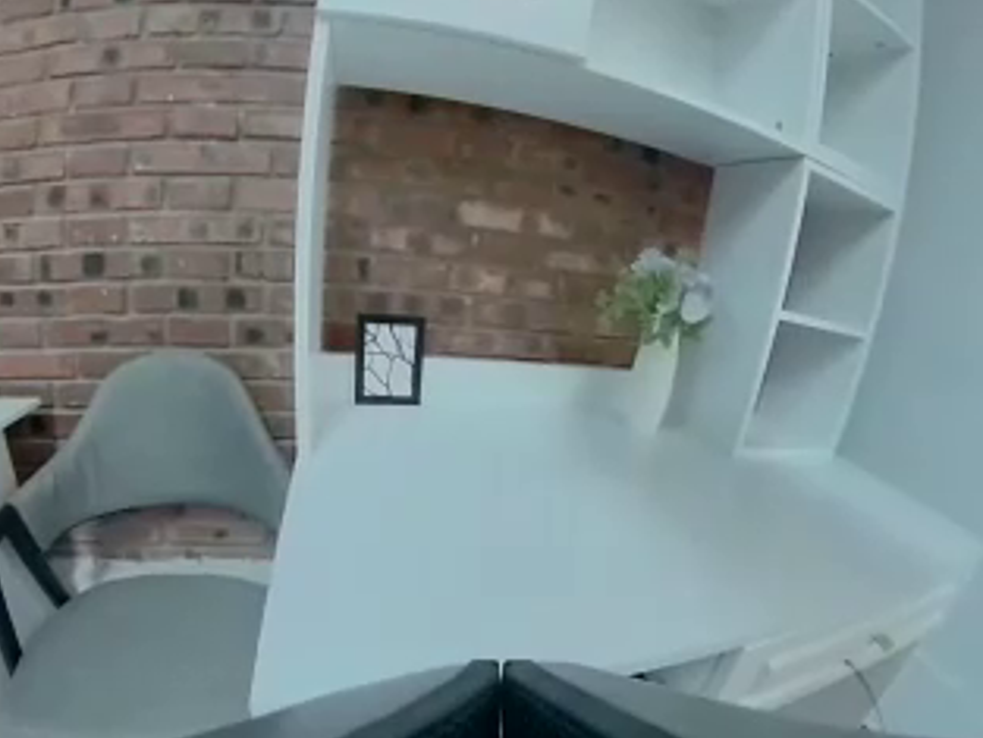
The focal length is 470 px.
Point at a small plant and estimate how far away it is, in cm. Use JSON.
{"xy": [657, 303], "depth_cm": 67.5}
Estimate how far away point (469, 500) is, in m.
0.522
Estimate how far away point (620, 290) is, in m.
0.711
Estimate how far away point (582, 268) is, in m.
0.881
